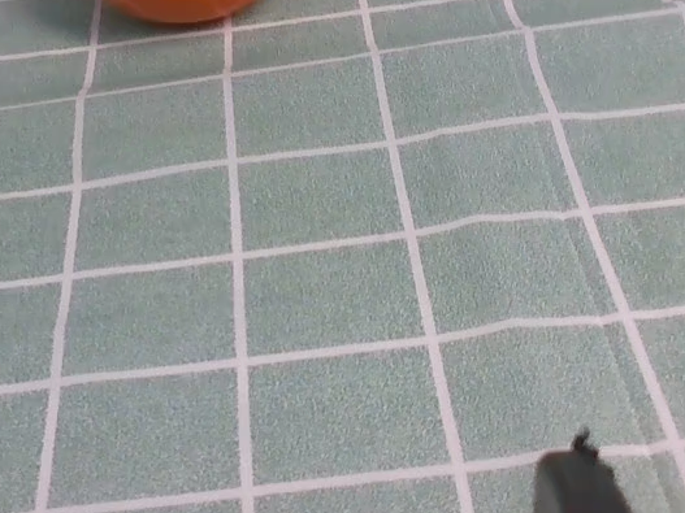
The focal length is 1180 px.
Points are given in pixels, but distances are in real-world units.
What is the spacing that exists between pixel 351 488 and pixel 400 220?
0.302 ft

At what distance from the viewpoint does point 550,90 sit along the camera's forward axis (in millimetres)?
368

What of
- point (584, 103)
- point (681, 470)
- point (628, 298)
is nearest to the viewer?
point (681, 470)

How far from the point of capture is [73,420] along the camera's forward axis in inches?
11.37

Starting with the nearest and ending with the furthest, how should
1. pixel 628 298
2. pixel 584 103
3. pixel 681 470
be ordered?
1. pixel 681 470
2. pixel 628 298
3. pixel 584 103

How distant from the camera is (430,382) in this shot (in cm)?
28.8

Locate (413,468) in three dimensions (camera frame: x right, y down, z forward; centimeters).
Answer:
(1.6, 4.8, 27.0)

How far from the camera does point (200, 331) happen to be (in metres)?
0.307

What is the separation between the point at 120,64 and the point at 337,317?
149 mm

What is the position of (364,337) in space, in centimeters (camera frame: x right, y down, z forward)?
(0.6, 2.1, 30.1)

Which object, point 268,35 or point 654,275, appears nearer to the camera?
point 654,275

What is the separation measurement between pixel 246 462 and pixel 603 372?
87mm

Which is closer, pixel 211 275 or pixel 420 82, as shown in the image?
pixel 211 275

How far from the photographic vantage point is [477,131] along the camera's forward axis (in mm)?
357

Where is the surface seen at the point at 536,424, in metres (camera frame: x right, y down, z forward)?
(0.044, 0.039, 0.276)

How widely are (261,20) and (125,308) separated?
141 millimetres

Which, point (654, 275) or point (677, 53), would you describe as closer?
point (654, 275)

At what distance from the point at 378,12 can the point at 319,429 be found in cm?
18.2

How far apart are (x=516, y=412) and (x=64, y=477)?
10.8 centimetres

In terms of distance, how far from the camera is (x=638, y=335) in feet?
0.966

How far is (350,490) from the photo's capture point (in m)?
0.267

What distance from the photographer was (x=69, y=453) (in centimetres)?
28.1

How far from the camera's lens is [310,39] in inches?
15.81
